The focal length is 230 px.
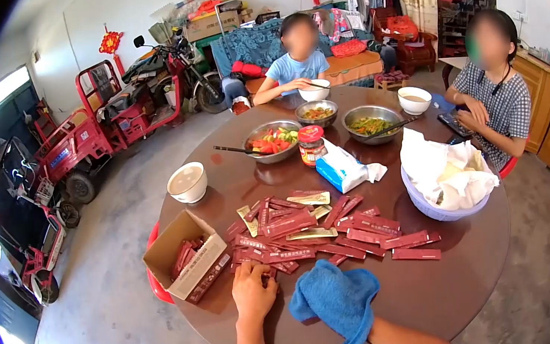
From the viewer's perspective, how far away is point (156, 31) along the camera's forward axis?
2715 mm

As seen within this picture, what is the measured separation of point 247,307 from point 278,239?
0.18 m

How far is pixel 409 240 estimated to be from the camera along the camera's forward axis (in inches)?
16.11

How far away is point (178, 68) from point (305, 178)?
237.7 centimetres

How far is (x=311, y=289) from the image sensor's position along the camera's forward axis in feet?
1.16

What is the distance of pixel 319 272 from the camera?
1.203 ft

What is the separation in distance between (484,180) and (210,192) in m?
0.80

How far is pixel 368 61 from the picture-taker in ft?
6.85

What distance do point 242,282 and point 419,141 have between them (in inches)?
19.62

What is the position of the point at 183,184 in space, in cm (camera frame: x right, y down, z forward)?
(-29.7, 3.6, 69.0)

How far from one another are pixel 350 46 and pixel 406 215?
2346 mm

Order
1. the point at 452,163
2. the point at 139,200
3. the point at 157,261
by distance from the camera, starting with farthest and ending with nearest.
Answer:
1. the point at 139,200
2. the point at 157,261
3. the point at 452,163

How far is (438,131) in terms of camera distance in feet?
2.10

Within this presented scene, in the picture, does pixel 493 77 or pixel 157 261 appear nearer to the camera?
pixel 157 261

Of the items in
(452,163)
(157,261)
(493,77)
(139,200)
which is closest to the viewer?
(452,163)

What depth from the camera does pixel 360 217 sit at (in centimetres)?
49.1

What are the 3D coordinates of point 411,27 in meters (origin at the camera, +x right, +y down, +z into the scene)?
(1.937, -2.265, 2.478)

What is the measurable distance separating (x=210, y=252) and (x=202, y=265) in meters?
0.04

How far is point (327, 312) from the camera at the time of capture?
0.32 meters

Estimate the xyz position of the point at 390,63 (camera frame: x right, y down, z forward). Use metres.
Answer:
(1.253, -1.271, 2.128)

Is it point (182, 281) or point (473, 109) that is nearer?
point (182, 281)

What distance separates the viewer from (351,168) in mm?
553

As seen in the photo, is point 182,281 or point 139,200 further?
point 139,200
